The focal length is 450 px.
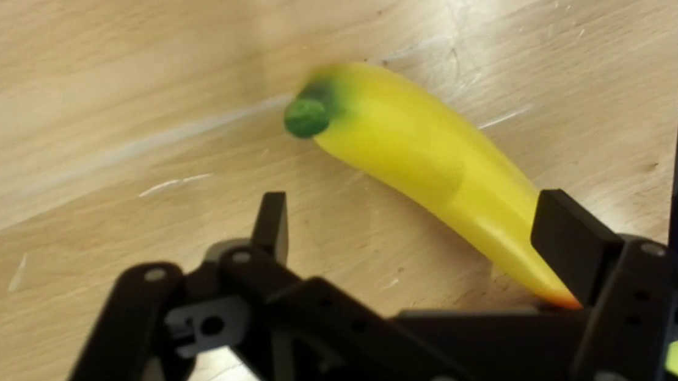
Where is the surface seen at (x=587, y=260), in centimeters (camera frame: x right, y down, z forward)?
(7.0, 2.0, 12.7)

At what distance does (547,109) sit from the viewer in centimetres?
20.9

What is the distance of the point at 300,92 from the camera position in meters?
0.17

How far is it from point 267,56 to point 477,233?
11.8 cm

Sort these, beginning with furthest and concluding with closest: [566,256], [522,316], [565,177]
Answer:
[565,177]
[566,256]
[522,316]

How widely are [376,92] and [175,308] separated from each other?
0.11 metres

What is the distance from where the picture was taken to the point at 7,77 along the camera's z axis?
147mm

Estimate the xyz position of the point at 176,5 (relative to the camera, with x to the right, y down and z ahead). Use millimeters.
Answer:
(-55, -63, 153)

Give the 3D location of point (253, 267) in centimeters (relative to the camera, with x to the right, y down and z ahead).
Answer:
(-2.0, 1.8, 10.6)

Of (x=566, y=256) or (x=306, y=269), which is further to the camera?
(x=306, y=269)

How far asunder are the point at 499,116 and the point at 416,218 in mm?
60

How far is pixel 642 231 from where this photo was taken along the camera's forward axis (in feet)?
0.85

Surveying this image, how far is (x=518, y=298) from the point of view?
0.25m

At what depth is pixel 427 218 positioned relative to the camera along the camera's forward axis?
215 millimetres

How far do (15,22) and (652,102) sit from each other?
27.1cm

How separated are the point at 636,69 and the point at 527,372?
196 millimetres

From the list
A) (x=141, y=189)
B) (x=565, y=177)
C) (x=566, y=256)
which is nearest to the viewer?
(x=566, y=256)

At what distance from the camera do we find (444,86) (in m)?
0.19

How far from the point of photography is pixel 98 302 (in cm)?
18.4

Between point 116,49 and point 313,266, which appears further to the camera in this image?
point 313,266

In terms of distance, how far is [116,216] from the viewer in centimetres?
17.4

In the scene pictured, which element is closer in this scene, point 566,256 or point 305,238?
point 566,256

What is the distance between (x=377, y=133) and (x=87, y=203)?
0.370 ft
